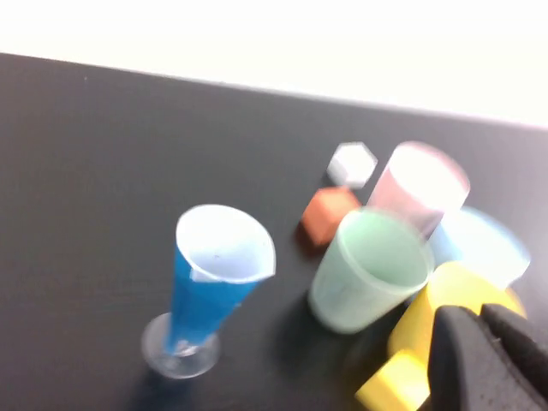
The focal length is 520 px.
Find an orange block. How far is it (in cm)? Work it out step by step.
Location: (331, 203)
Edge pixels: (308, 234), (347, 188)
Size in pixels = √((347 − 308)² + (234 − 188)²) = 60 px
True size ≈ 5.7 cm
Distance = focal length × true size / size in pixels = 520 × 5.7 / 60 = 49.4 cm
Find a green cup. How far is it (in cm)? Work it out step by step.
Location: (378, 261)
Edge pixels: (344, 333), (399, 221)
Size in pixels = √((399 − 344)² + (333 − 221)²) = 125 px
True size ≈ 10.4 cm
Distance = focal length × true size / size in pixels = 520 × 10.4 / 125 = 43.3 cm
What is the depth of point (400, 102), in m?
0.801
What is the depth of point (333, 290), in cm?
40.6
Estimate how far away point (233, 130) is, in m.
0.571
